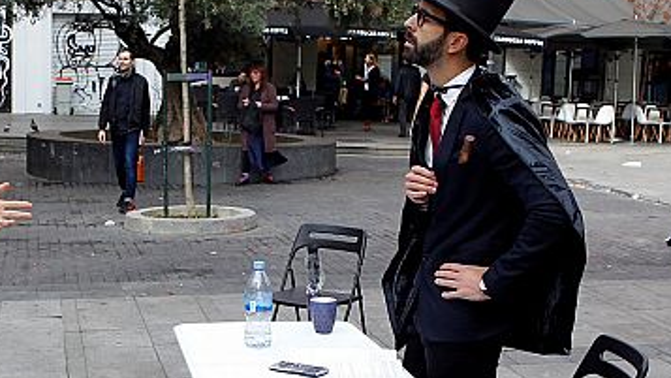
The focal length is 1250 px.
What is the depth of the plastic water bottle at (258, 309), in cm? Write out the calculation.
Opposite edges: (257, 259), (259, 348)
Physical size ≈ 31.2 cm
Size in pixels = √((259 - 257)² + (348 - 259)²) = 89 px
Distance = focal length · physical size / size in pixels = 1250 · 31.2 / 89 = 438.2 cm
